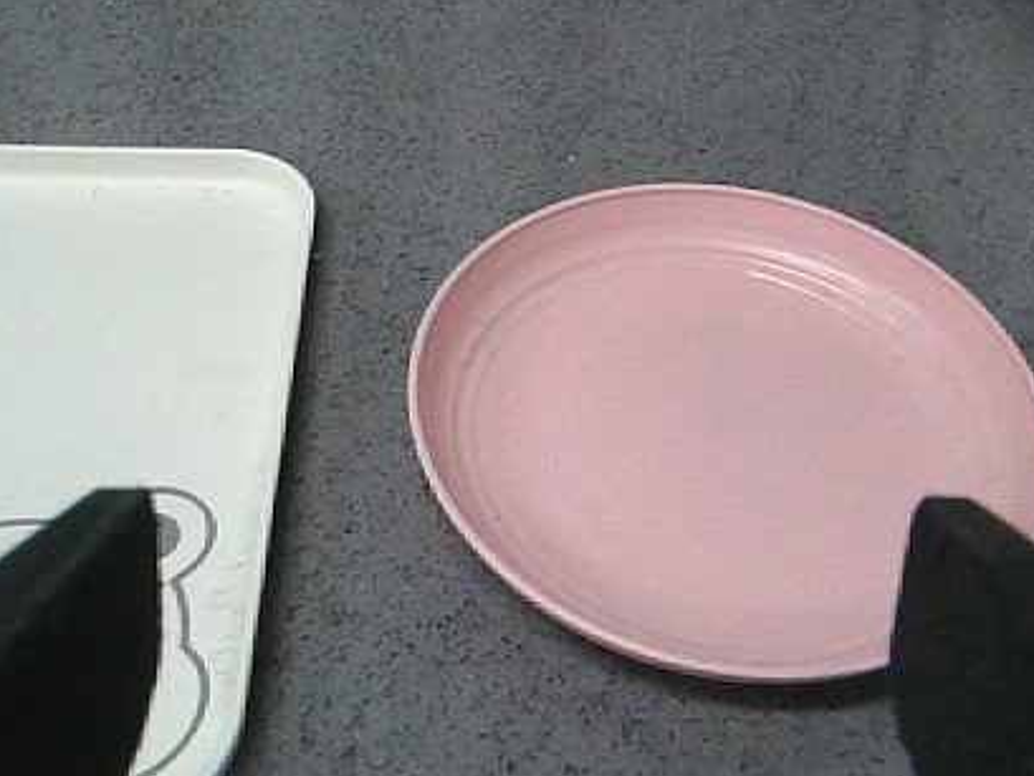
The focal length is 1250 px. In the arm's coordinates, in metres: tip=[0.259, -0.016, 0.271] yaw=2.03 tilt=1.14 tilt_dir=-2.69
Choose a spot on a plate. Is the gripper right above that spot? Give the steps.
Plate: pixel (696, 398)
Spot straight below the gripper: below the image
Offset right in the image: about 0.062 m
Offset up in the image: about 0.198 m
Image right, in the arm's axes = (cos(yaw), sin(yaw)) = (cos(2.03), sin(2.03)) = (-0.443, 0.896)
Image up, in the arm's axes = (-sin(yaw), cos(yaw)) = (-0.896, -0.443)
Move = offset right * image right + offset up * image up = 0.062 * (-0.443, 0.896) + 0.198 * (-0.896, -0.443) = (-0.205, -0.032) m
Goal = tip + move = (0.259, -0.016) + (-0.205, -0.032) = (0.054, -0.048) m
Distance to move = sqrt((-0.205)^2 + (-0.032)^2) = 0.207 m
Lined up (within 0.02 m)? 0.207 >= 0.02, so no
